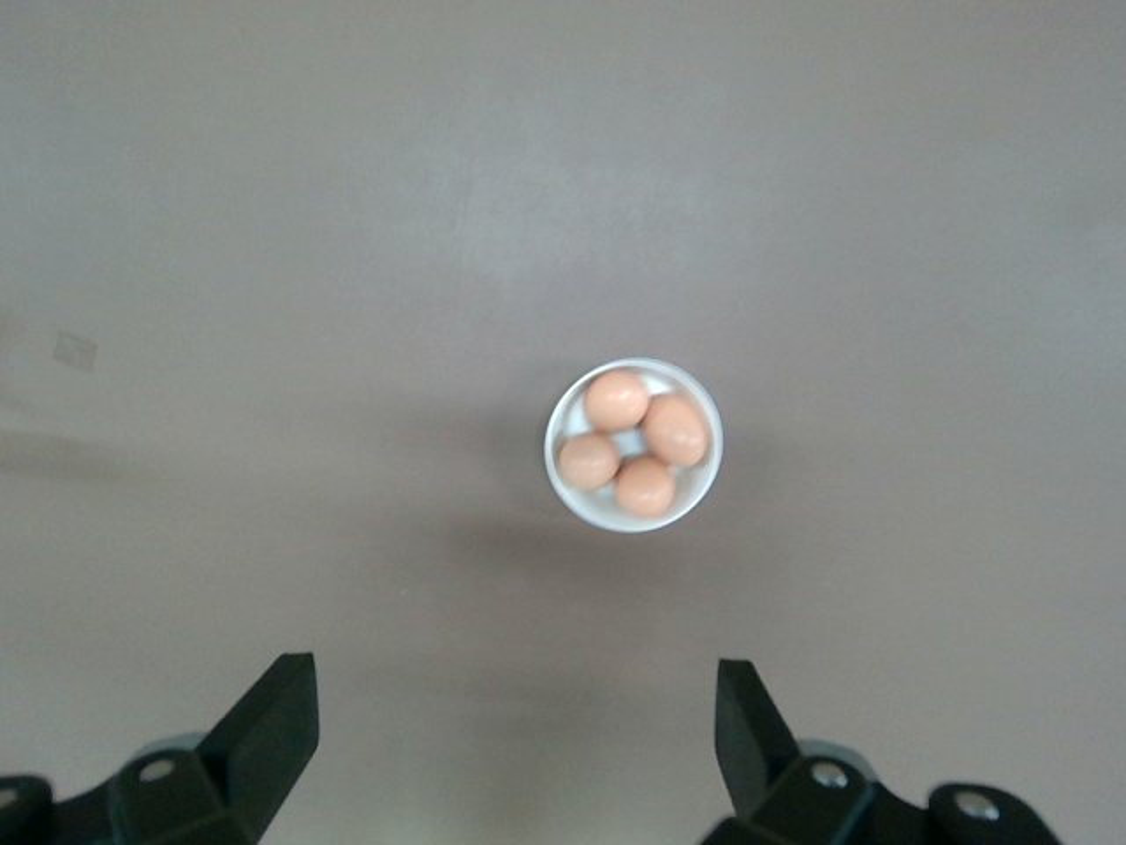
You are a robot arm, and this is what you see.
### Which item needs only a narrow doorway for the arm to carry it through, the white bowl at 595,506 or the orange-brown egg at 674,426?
the orange-brown egg

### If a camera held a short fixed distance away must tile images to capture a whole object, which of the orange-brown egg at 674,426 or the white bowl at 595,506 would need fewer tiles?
the orange-brown egg

